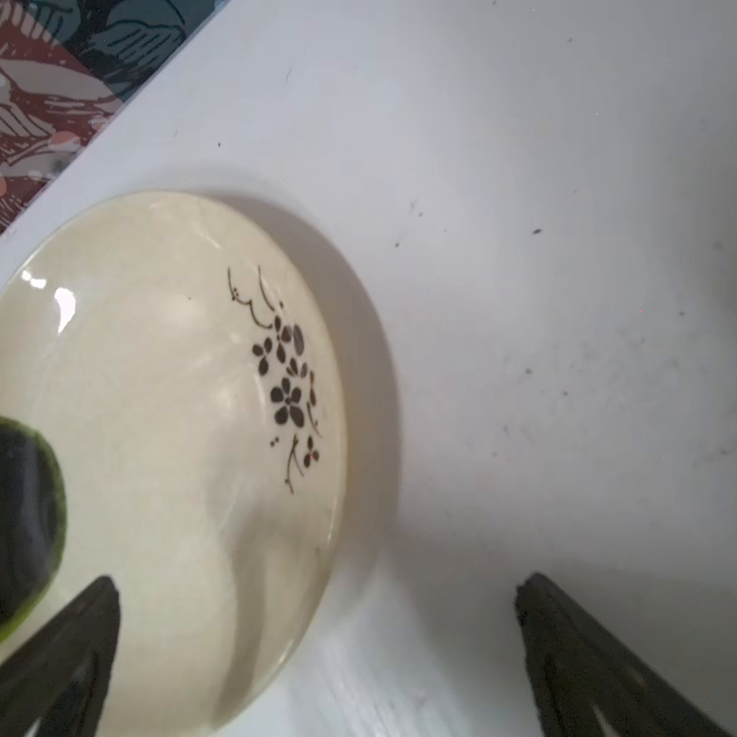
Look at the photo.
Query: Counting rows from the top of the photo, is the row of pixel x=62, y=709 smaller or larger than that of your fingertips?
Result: Larger.
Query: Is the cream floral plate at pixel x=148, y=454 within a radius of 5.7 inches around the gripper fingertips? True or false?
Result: True.
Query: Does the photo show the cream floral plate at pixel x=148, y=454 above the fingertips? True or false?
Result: True.
